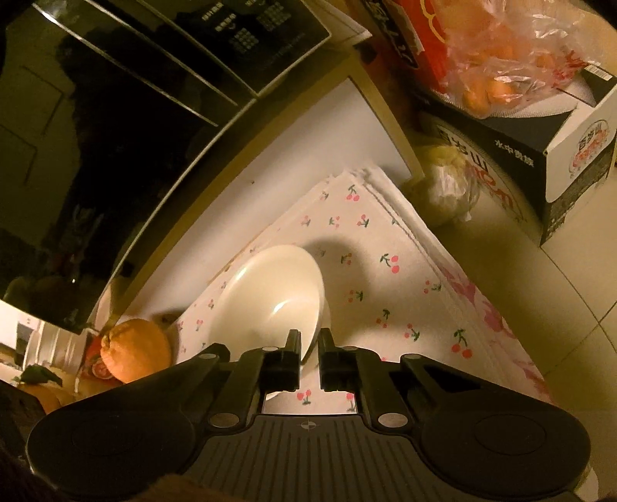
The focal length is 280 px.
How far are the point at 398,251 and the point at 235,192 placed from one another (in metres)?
0.178

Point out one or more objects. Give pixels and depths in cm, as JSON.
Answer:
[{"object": "cloth", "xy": [386, 278], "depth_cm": 20.0}]

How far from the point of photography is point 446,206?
0.448m

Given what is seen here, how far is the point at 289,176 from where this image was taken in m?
0.291

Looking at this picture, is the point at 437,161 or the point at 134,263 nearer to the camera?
the point at 134,263

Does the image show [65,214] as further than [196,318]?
No

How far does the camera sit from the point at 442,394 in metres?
0.063

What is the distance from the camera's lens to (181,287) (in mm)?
350

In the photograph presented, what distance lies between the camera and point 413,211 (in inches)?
8.65

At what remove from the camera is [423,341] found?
0.166m

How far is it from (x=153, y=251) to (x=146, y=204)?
4.16 inches

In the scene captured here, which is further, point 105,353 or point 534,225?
point 534,225

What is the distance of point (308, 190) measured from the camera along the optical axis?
1.007 feet

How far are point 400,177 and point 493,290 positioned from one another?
25.9 cm

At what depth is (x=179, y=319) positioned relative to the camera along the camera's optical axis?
358 mm

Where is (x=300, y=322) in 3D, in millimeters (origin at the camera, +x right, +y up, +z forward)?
(-6, -39, 206)

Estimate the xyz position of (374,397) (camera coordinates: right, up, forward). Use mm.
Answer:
(16, -32, 65)

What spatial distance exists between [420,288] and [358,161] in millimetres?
181
